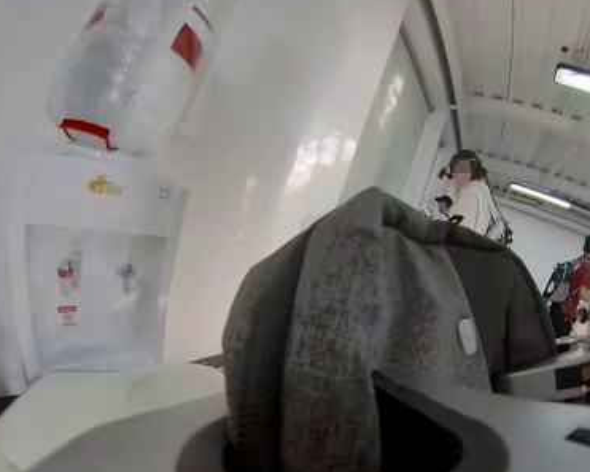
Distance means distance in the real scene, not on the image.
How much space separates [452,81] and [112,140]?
295.5 cm

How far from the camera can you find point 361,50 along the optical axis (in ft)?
3.590

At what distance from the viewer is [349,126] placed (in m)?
1.235

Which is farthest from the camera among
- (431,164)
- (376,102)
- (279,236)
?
(431,164)

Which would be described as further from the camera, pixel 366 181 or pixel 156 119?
pixel 366 181

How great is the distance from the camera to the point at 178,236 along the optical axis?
0.459 m

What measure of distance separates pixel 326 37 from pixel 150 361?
133.3 cm

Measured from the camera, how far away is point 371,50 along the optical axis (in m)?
1.149

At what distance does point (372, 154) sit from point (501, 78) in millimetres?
1794

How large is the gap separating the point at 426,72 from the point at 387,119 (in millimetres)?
886

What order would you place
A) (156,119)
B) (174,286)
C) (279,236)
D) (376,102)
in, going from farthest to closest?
(376,102), (279,236), (174,286), (156,119)

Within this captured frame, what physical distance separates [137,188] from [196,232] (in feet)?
1.460

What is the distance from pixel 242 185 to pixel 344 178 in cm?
68.1

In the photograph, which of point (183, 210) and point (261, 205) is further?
point (261, 205)

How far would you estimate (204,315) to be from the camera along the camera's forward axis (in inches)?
36.52

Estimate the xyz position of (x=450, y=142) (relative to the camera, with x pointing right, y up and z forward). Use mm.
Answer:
(2308, 1469, 3096)

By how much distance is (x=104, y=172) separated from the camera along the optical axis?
0.328 m

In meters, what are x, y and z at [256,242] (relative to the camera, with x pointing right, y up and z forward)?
(-0.163, -0.026, 1.027)

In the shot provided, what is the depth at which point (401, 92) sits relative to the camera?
186.8 cm

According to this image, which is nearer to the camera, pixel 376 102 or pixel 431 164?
pixel 376 102

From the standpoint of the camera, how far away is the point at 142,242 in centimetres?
40.6

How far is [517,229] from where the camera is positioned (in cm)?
324.1

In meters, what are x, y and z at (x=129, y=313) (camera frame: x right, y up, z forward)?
(-0.334, -0.149, 0.424)
